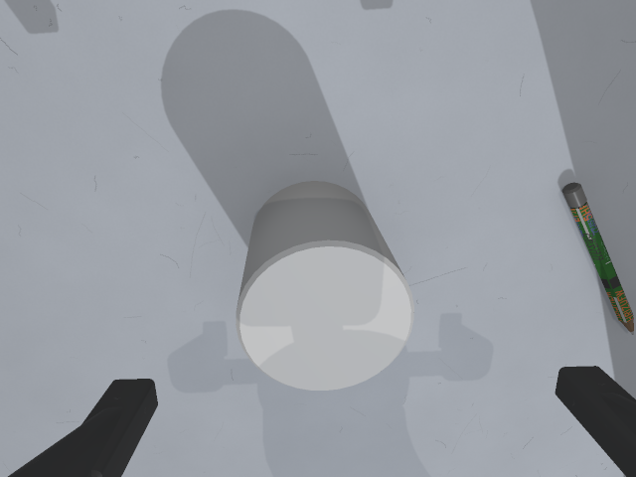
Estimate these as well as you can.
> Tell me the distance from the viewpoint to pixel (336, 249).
~114 mm.
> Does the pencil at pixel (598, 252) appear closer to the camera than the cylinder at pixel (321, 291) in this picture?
Nope.
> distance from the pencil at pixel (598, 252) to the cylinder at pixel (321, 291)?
~141 mm.
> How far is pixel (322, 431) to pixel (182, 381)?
~81 mm.
